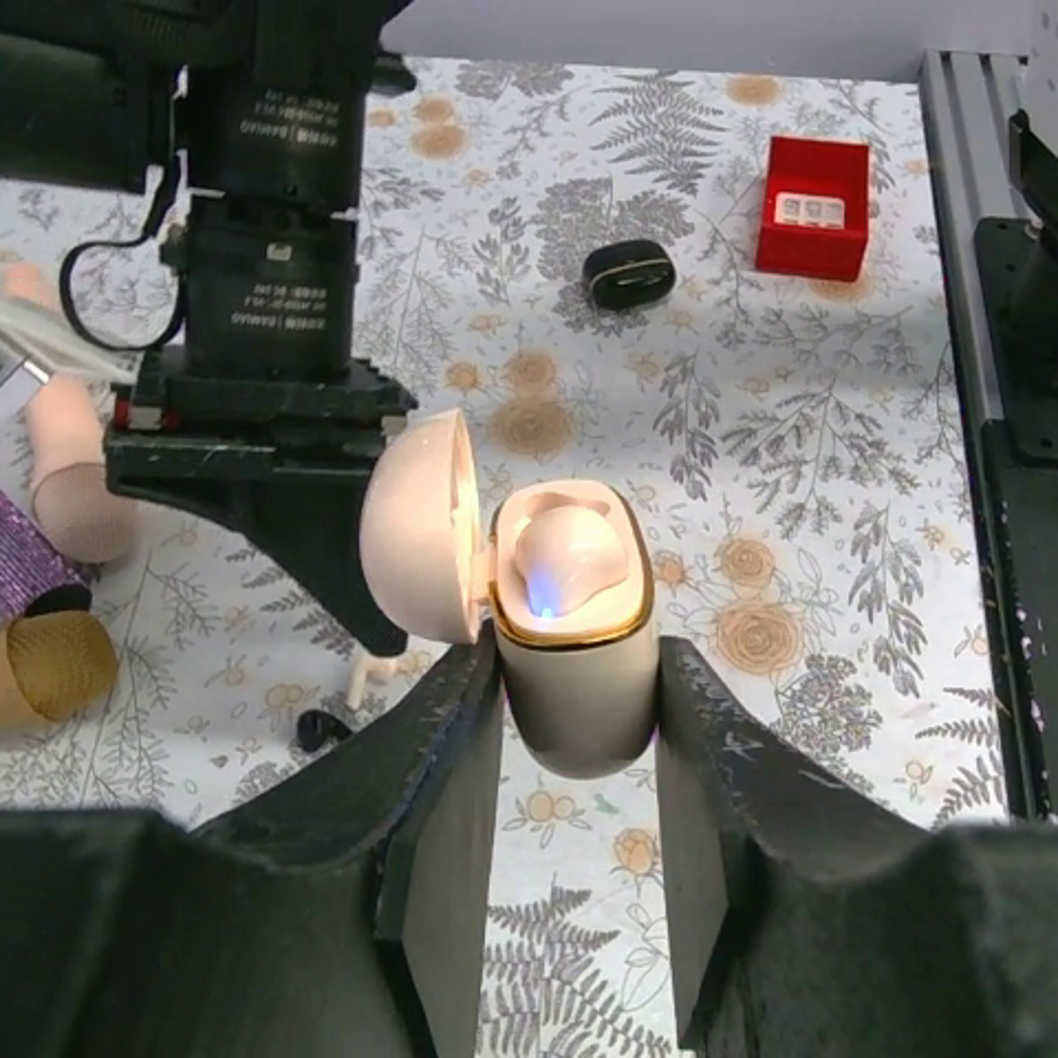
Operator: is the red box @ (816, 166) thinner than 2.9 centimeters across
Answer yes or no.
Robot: No
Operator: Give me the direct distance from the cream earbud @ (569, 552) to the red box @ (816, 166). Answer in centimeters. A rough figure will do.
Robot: ~57 centimeters
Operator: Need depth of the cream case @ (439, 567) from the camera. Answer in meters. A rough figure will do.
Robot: About 0.12 meters.
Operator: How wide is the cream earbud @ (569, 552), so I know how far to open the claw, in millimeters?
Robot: About 14 millimeters across.
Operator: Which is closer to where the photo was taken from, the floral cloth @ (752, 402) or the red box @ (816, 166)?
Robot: The floral cloth is closer to the camera.
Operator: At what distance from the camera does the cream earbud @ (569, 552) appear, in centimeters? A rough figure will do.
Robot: I'd say 13 centimeters.
